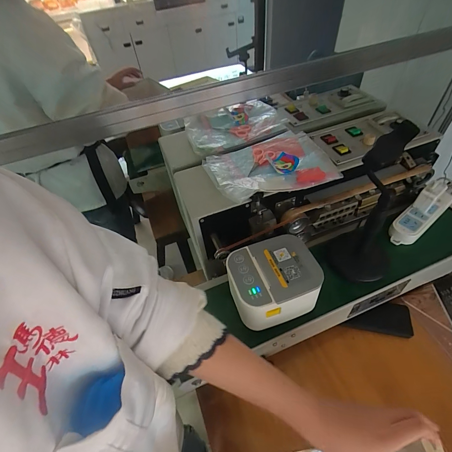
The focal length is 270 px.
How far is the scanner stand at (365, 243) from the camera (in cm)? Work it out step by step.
Edges: (403, 120), (366, 282)
Real size parallel to the image plane ≈ 27.5 cm
Size in pixels = sqrt((403 - 366)^2 + (282 - 120)^2) = 166 px
Depth = focal length * real size / size in pixels = 270 * 27.5 / 166 = 44.7 cm
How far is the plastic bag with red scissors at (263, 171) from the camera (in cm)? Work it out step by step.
Edges: (215, 186), (325, 152)
Real size parallel to the image plane ≈ 22.2 cm
Size in pixels = sqrt((325 - 215)^2 + (186 - 152)^2) = 115 px
Depth = focal length * real size / size in pixels = 270 * 22.2 / 115 = 52.1 cm
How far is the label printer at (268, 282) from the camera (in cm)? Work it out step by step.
Edges: (231, 296), (319, 265)
Real size parallel to the image plane ≈ 15.8 cm
Size in pixels = sqrt((319 - 231)^2 + (296 - 265)^2) = 93 px
Depth = focal length * real size / size in pixels = 270 * 15.8 / 93 = 45.9 cm
